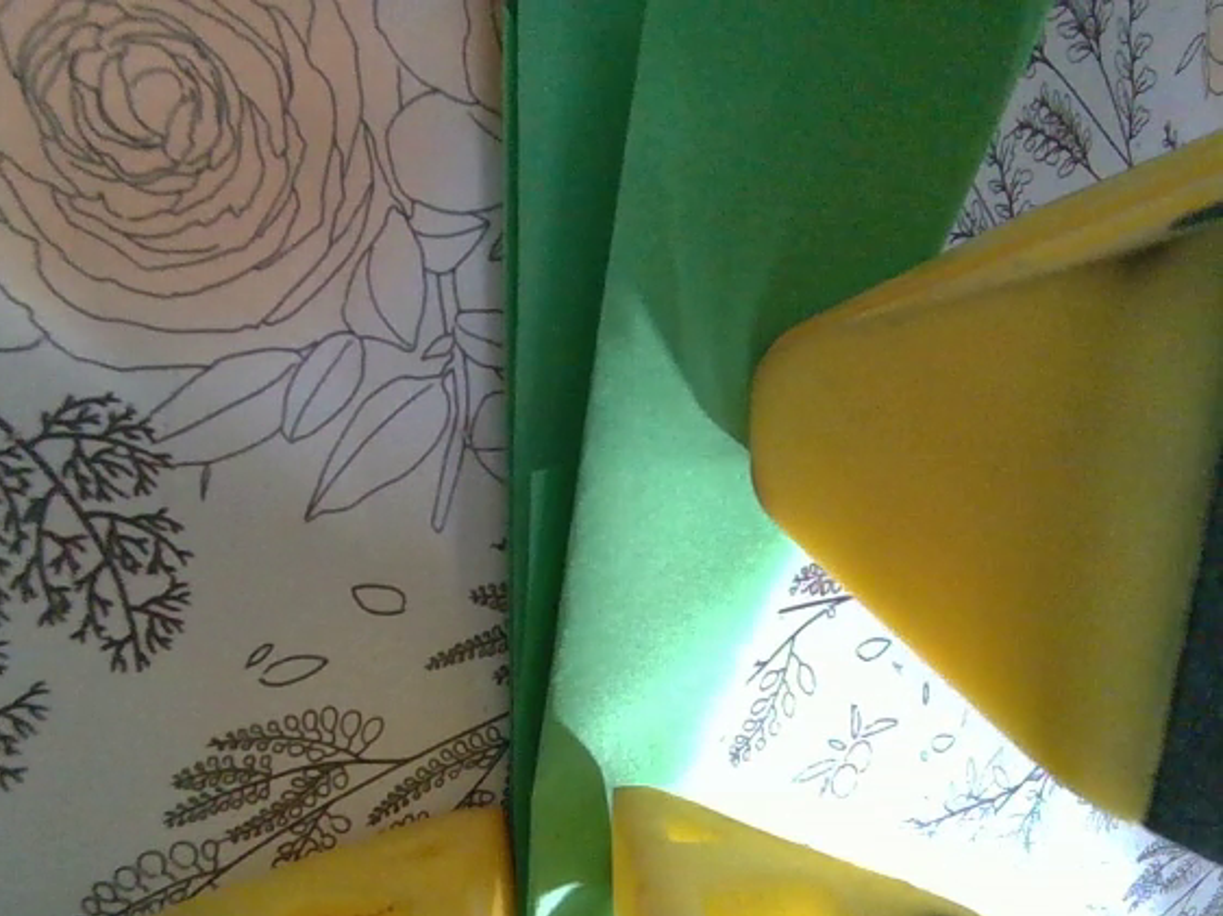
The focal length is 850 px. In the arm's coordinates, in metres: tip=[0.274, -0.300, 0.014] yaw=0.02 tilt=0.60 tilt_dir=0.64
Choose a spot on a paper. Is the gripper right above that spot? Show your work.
Paper: pixel (701, 264)
Going straight down, the gripper lands at: (550, 833)
Offset right in the image ≈ 0.012 m
Offset up in the image ≈ 0.061 m
Image right, in the arm's axes = (cos(yaw), sin(yaw)) = (cos(0.02), sin(0.02)) = (1.000, 0.020)
Image up, in the arm's axes = (-sin(yaw), cos(yaw)) = (-0.020, 1.000)
Move = offset right × image right + offset up × image up = 0.012 × (1.000, 0.020) + 0.061 × (-0.020, 1.000) = (0.011, 0.061) m
Goal = tip + move = (0.274, -0.300) + (0.011, 0.061) = (0.285, -0.239) m
Length of the move = √(0.011² + 0.061²) = 0.062 m
Lined up (within 0.02 m)? 0.062 ≥ 0.02, so no
